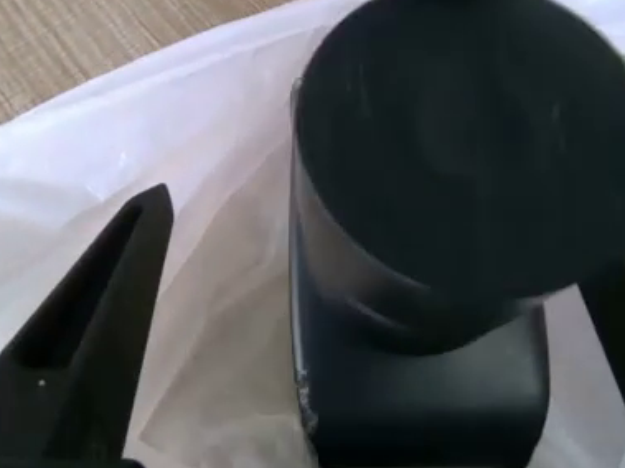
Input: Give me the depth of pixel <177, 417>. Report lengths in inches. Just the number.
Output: 6.4
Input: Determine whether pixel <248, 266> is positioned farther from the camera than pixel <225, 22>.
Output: No
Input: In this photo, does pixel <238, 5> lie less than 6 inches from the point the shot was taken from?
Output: No
